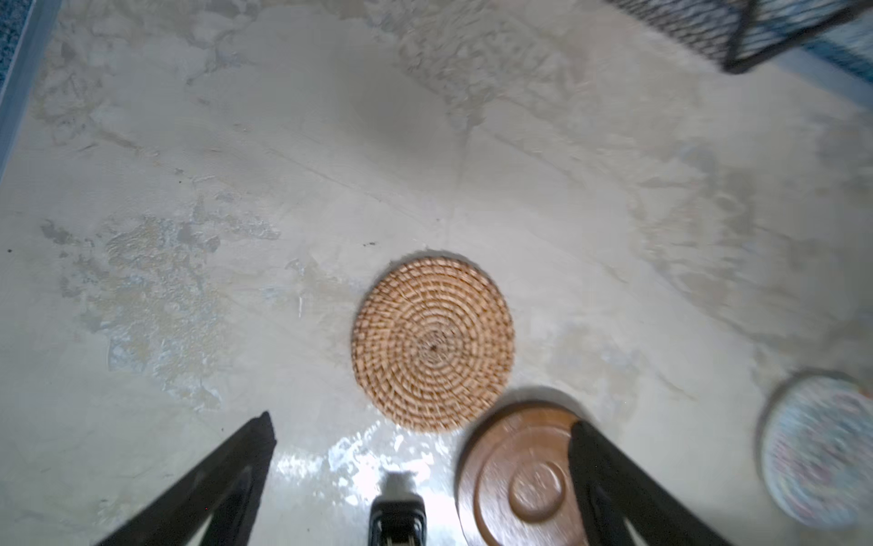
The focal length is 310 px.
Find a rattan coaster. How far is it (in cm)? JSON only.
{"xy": [432, 340], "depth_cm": 20.0}
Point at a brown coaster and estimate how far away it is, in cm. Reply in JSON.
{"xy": [516, 497], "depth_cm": 20.8}
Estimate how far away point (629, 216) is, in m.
0.215
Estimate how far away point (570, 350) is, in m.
0.212
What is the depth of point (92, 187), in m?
0.184
